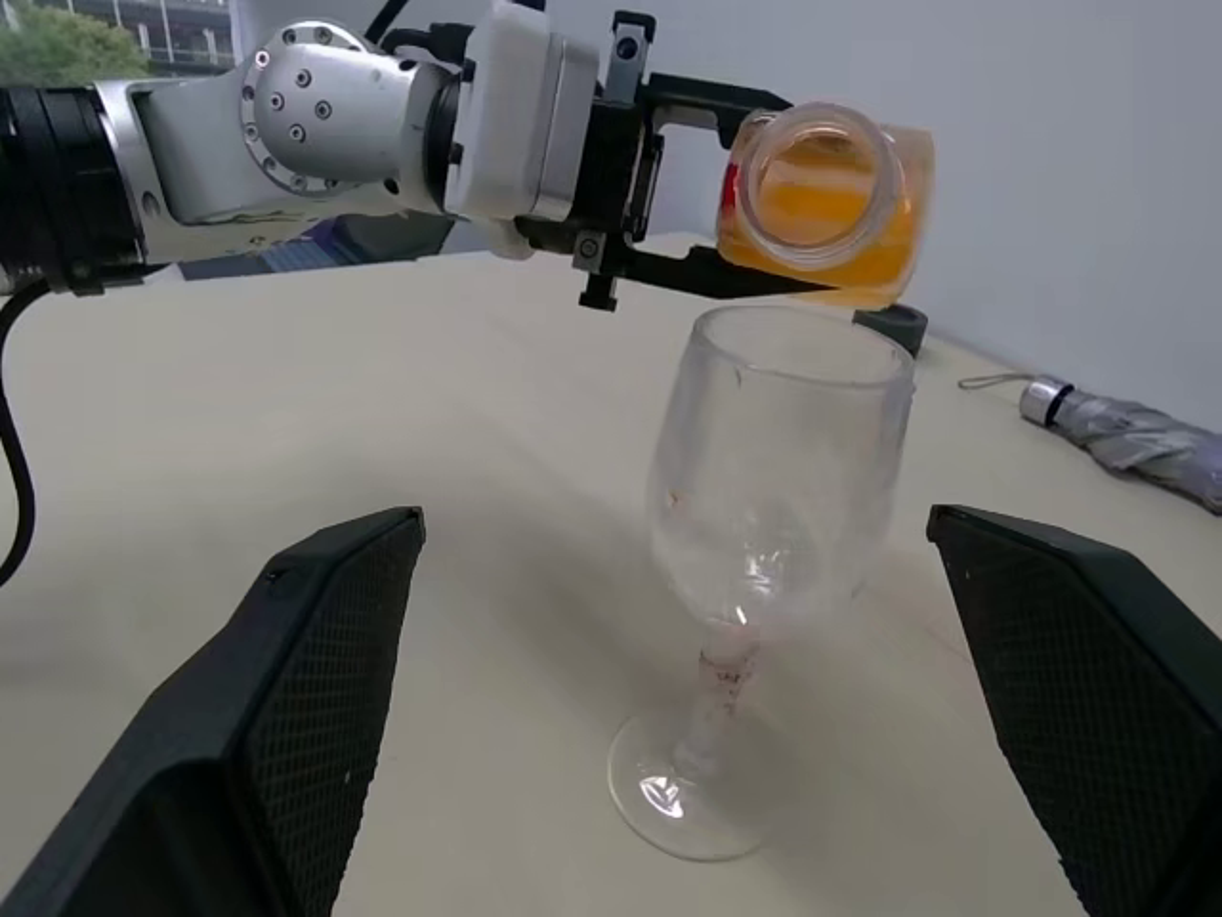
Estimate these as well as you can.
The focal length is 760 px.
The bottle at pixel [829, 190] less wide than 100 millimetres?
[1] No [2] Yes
2
